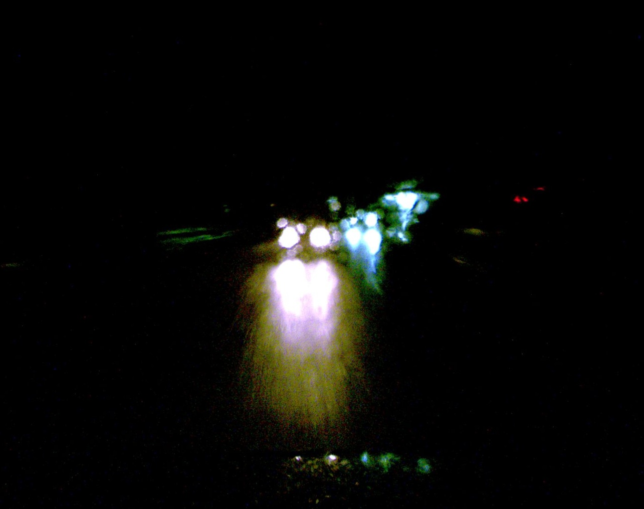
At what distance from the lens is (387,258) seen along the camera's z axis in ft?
52.7

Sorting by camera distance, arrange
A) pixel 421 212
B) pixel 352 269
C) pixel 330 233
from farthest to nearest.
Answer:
pixel 421 212
pixel 330 233
pixel 352 269

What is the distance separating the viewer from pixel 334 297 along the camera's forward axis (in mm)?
9365

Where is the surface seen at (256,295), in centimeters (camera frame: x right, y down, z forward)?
(-138, 87, 959)

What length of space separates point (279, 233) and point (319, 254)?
15.9 meters

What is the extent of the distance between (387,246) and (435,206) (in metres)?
46.5

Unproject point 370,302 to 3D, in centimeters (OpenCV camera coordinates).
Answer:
(87, 89, 877)

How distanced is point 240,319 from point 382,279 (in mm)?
4983

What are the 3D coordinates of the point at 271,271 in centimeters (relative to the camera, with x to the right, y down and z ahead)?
(-149, 49, 1352)

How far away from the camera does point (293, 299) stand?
8952 mm

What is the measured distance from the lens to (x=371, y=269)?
13831mm

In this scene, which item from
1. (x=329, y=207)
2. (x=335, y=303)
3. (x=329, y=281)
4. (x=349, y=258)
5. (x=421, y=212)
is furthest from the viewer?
(x=329, y=207)

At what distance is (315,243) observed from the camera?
18.3 metres

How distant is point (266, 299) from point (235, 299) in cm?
65

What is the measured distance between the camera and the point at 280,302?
28.7ft

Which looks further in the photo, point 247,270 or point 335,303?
point 247,270

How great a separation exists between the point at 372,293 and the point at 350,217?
5404 cm

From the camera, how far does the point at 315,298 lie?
29.6ft

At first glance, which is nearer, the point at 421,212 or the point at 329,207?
the point at 421,212

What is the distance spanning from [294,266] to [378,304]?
6.11 meters

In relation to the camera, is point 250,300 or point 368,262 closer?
point 250,300

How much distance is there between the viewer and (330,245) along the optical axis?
18.5 m

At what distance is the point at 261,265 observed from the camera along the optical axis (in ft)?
49.8
